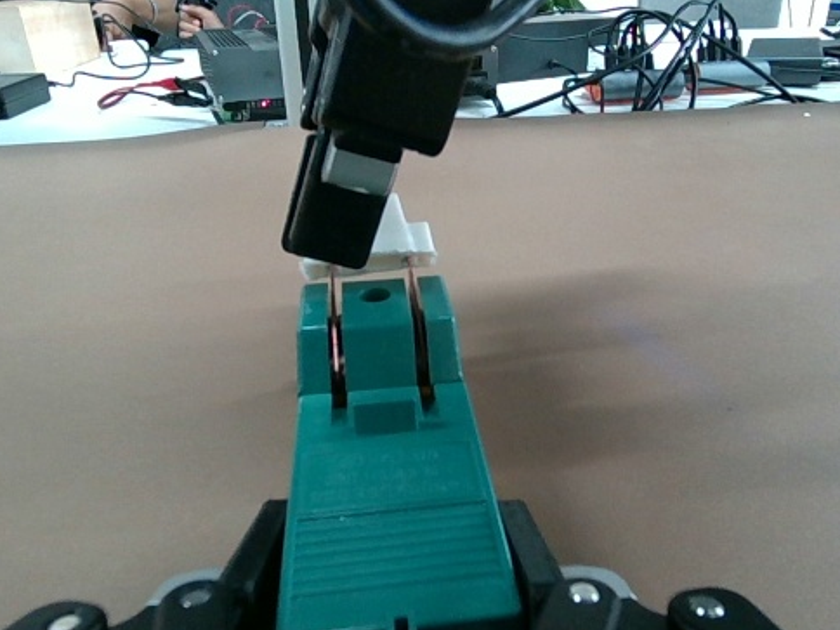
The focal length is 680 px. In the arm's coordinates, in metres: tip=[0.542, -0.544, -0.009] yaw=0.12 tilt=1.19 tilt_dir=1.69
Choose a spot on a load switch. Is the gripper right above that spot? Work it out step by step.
Load switch: pixel (386, 472)
Where the gripper would land: (398, 535)
Gap right in the image ≈ -0.001 m
Gap up in the image ≈ -0.012 m (as if seen from straight overhead; perspective puts the point's pixel above the landing spot)
Image right, in the arm's axes = (cos(yaw), sin(yaw)) = (cos(0.12), sin(0.12)) = (0.993, 0.120)
Image up, in the arm's axes = (-sin(yaw), cos(yaw)) = (-0.120, 0.993)
Move = gap right × image right + gap up × image up = -0.001 × (0.993, 0.120) + (-0.012) × (-0.120, 0.993) = (0.000, -0.012) m
New position = tip + move = (0.542, -0.544) + (0.000, -0.012) = (0.542, -0.556) m
Distance to move = √(0.000² + (-0.012)²) = 0.012 m
Lined up (within 0.02 m)? 0.012 < 0.02, so yes
